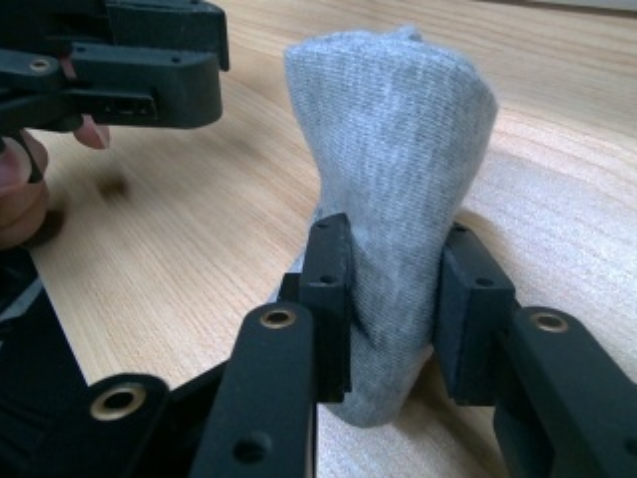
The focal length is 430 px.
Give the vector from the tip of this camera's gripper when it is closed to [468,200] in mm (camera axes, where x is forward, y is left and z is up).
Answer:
(13, -27, 18)

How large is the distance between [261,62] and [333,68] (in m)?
0.15

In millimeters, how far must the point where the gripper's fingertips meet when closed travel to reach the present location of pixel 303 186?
58

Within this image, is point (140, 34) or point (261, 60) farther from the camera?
point (261, 60)

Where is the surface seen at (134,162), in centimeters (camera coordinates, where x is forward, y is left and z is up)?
(22.0, 9.0, 3.8)

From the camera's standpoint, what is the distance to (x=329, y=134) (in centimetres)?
8.3

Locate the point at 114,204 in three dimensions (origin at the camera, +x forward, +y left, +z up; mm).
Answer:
(208, 94, 16)

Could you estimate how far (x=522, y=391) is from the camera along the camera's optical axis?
6.1 centimetres

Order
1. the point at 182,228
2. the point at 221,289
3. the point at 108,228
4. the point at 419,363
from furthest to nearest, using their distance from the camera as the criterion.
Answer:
the point at 108,228 → the point at 182,228 → the point at 221,289 → the point at 419,363

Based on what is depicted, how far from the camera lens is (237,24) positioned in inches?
9.73

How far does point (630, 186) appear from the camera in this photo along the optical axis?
4.13 inches

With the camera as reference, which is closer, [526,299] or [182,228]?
[526,299]

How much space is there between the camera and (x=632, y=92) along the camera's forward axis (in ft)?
0.39

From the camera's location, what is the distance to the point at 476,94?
0.07 m

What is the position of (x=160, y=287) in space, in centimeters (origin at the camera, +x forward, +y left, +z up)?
(16.6, 5.8, -1.8)

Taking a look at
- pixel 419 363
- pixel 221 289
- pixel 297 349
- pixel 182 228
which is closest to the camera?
pixel 297 349

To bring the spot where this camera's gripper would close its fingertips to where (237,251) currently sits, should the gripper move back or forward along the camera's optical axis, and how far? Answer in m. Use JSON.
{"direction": "forward", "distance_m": 0.046}

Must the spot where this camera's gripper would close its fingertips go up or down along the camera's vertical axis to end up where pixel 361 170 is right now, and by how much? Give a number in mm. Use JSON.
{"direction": "up", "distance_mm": 19}

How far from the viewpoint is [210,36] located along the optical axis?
16.2cm

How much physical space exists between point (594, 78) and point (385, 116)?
9.5 cm

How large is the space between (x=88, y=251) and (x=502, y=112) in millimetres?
178

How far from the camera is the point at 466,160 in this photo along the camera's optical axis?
0.08 m

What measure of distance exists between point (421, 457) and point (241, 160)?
0.430 ft

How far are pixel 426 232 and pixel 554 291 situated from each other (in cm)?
4.6

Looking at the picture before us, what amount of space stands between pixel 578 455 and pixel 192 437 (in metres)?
0.05

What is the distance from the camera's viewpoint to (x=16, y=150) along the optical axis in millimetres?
152
